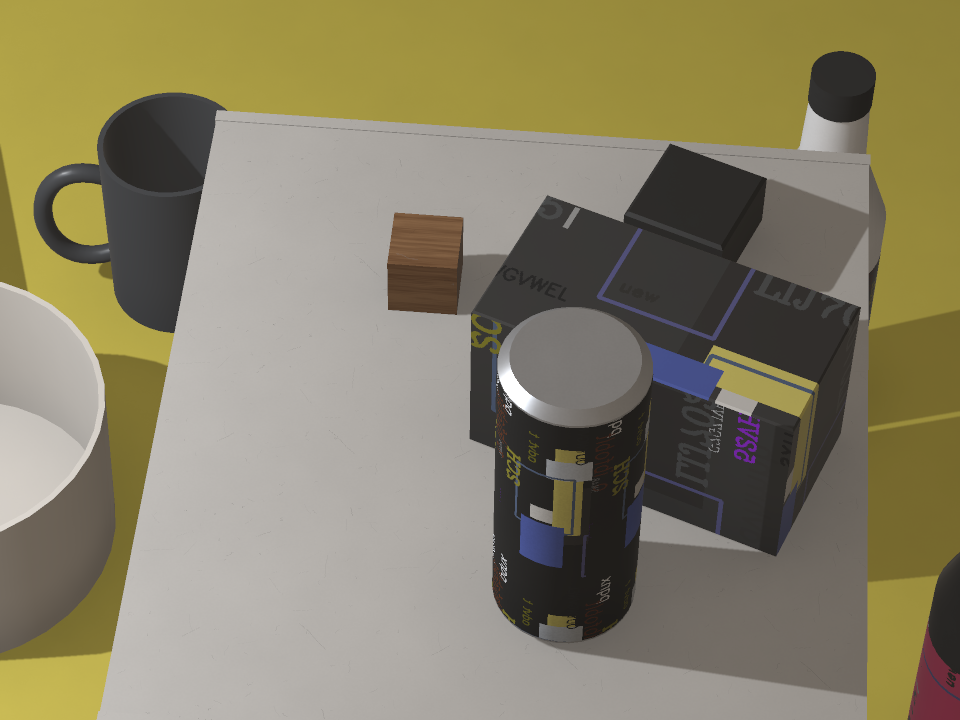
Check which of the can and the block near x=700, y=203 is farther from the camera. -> the block
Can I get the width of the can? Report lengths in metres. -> 0.052 metres
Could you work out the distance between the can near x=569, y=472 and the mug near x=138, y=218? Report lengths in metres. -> 0.560 metres
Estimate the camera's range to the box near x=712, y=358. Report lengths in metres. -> 1.113 metres
